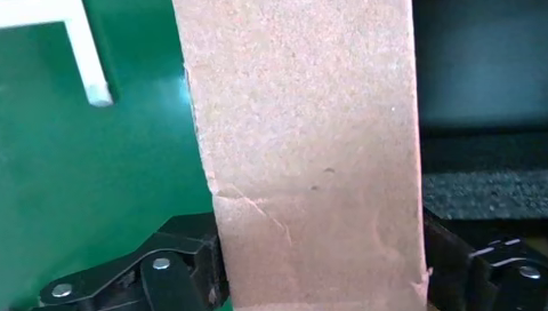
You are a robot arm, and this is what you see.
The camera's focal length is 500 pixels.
the carton at (309, 132) depth	0.125 meters
the spot at (244, 271) depth	0.138 meters
the spot at (272, 154) depth	0.128 meters
the spot at (525, 71) depth	0.436 meters
the spot at (536, 114) depth	0.442 meters
the spot at (424, 97) depth	0.476 meters
nearest pick (the spot at (508, 128), the spot at (224, 14))	the spot at (224, 14)
d(the spot at (508, 128), the carton at (309, 132))	0.390 meters
